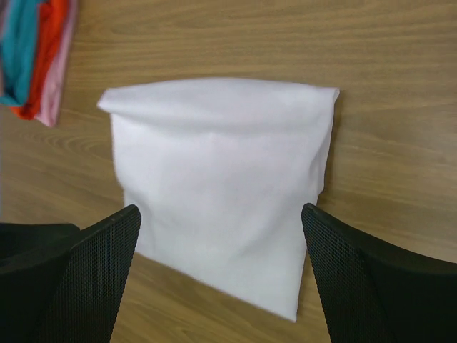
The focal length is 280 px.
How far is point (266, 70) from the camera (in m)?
0.273
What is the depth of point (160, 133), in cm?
30.9
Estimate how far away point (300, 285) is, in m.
0.269
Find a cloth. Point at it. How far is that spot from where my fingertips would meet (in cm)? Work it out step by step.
Where the fingertips would meet: at (219, 210), depth ≈ 14.9 cm
Cloth: at (221, 157), depth ≈ 28.1 cm
Forward = object depth − fingertip depth = 28.1 − 14.9 = 13.2 cm
Right of the fingertips ≈ -0.3 cm
Down from the fingertips ≈ -3.5 cm
Straight-line distance = √(forward² + right² + down²) = √(13.2² + (-0.3)² + (-3.5)²) = 13.7 cm
